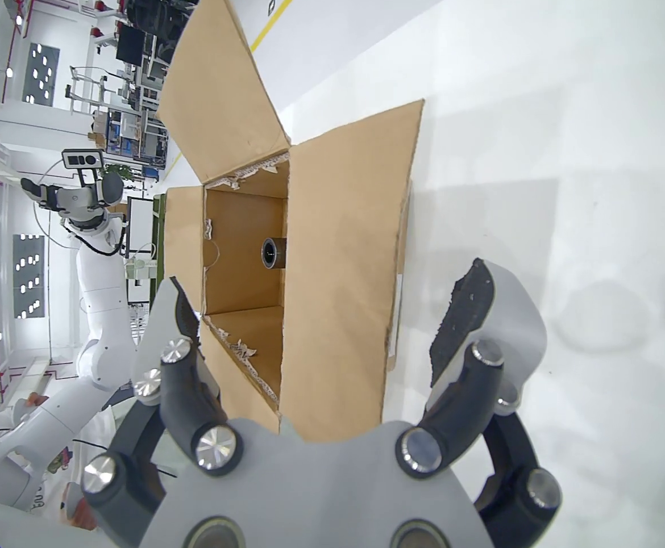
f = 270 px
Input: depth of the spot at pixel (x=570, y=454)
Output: The spot at pixel (x=570, y=454) sits about 20.0cm away.
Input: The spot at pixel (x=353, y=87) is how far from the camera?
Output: Around 38.6cm.
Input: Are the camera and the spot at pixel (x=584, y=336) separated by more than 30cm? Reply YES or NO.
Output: NO
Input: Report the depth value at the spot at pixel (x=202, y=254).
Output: The depth is 46.0cm.
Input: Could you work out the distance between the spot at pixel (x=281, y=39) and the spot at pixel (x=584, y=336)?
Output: Somewhere around 255.0cm.
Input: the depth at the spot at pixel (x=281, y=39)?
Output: Close to 187.7cm.
